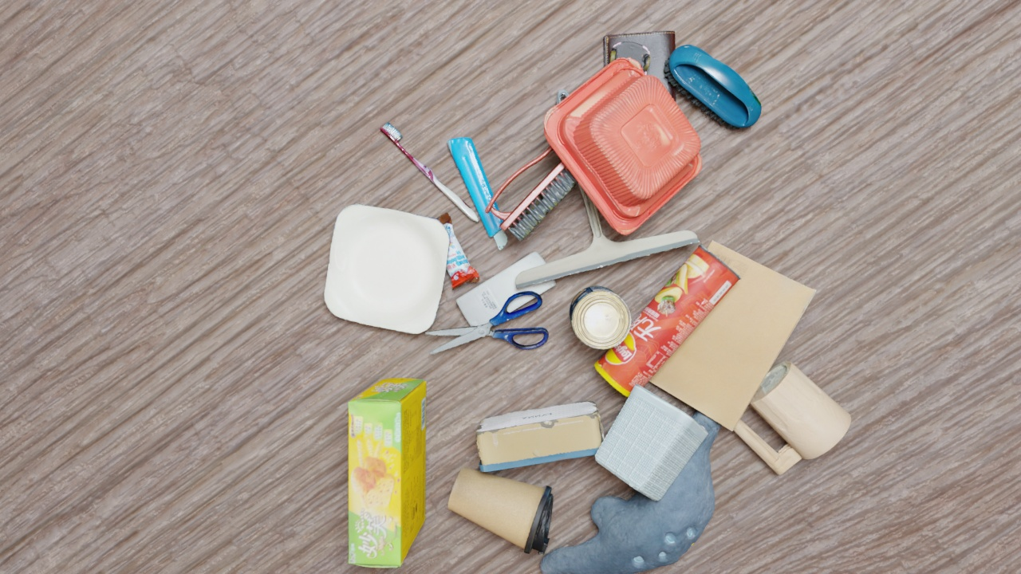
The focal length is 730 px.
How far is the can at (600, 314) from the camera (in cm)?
95.9
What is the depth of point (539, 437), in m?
0.957
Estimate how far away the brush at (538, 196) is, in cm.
94.4
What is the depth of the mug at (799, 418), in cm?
97.1
